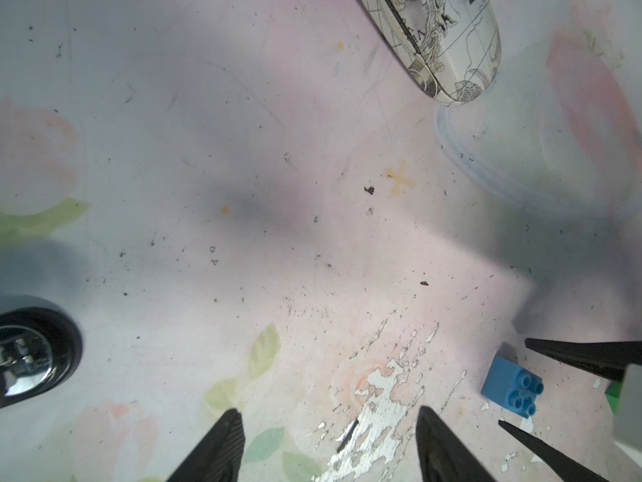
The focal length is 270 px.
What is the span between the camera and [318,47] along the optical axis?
16.8 centimetres

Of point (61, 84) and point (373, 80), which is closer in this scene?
point (61, 84)

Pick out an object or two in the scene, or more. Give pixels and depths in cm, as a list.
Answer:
- map-printed case (443, 45): 15.4 cm

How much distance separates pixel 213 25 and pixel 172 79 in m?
0.036

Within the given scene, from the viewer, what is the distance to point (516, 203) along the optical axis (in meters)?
0.215

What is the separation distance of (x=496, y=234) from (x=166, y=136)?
23.1cm

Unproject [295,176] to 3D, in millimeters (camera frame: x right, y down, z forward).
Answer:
(-15, -35, 163)

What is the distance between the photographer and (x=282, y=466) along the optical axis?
0.159 meters

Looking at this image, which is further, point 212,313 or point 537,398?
point 537,398

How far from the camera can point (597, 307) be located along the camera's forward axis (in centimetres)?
24.7

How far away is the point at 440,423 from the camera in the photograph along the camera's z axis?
3.12 inches

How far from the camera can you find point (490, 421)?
20.8 cm

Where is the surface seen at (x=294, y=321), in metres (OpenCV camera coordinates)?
(-0.016, 0.046, 0.162)

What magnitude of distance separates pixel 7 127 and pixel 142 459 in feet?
0.527

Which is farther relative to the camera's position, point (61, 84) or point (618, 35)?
point (618, 35)

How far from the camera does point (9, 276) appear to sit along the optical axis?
12.5 centimetres

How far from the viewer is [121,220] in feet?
0.450

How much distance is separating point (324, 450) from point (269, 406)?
4.8 cm
